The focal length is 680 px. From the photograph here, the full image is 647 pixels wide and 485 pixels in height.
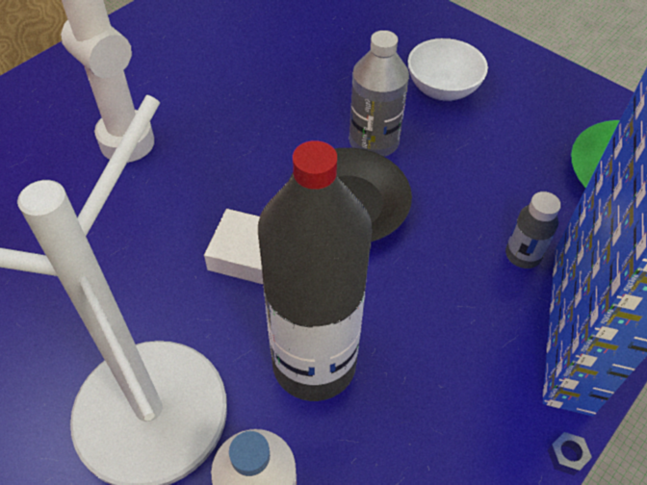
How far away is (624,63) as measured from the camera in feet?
6.513

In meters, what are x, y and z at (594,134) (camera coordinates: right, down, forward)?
(0.357, -0.143, 0.890)

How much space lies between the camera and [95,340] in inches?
20.57

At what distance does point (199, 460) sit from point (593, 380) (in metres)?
0.372

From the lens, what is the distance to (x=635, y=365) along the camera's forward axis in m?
0.583

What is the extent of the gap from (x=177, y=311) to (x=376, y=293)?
22.1cm

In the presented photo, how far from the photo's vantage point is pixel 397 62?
30.90 inches

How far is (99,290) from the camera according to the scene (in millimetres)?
473

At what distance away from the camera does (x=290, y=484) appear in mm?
531

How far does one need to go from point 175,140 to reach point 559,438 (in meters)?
0.584

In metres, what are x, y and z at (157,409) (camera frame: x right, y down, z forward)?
(-0.159, 0.159, 0.648)

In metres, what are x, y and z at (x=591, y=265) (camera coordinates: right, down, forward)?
(0.243, 0.021, 0.613)

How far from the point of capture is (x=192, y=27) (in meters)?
1.032

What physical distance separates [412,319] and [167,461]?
0.291 meters

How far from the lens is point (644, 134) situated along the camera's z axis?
539 millimetres

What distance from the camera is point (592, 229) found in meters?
0.639

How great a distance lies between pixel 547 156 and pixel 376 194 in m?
0.238

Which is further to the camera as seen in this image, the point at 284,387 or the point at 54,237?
the point at 284,387

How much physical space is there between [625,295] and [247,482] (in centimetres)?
31.8
